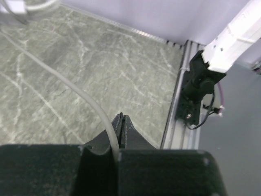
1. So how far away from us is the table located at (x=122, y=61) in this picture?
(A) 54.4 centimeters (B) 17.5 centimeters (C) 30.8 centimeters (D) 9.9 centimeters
A
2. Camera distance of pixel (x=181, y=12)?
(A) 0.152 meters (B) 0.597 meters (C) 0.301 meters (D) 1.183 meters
B
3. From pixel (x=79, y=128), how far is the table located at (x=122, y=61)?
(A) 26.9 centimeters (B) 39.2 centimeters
A
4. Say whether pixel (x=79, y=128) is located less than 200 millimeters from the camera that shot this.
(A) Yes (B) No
B
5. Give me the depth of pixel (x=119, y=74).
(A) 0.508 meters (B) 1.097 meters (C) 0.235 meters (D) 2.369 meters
A
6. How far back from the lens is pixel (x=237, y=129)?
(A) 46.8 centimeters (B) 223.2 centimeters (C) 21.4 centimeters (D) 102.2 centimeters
A
